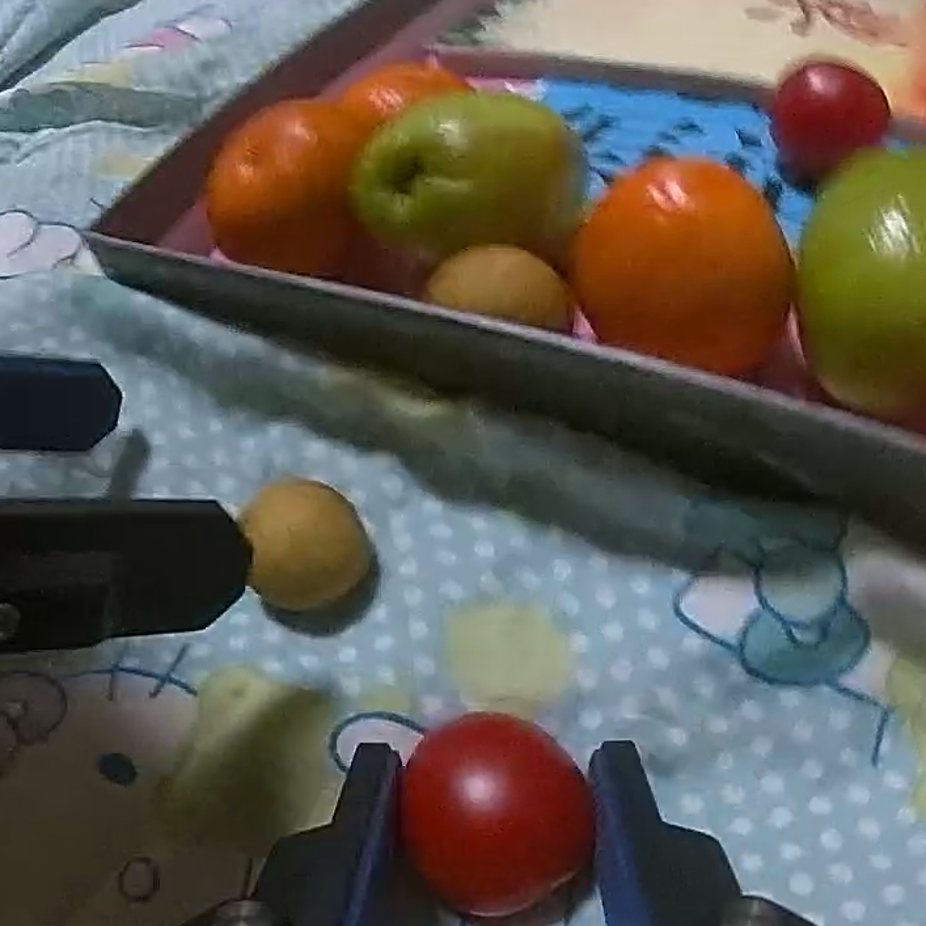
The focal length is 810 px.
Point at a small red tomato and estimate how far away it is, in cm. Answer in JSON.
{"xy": [495, 828], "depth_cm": 10.6}
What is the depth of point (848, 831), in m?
0.113
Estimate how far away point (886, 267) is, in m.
0.111
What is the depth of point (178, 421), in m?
0.157
